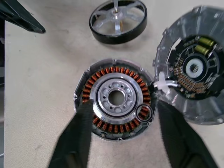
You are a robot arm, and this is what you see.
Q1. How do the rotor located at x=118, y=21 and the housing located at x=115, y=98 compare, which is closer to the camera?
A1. The housing

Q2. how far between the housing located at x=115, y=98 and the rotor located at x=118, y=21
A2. Approx. 10.3 cm

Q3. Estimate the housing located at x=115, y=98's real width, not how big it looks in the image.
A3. Approx. 8.5 cm

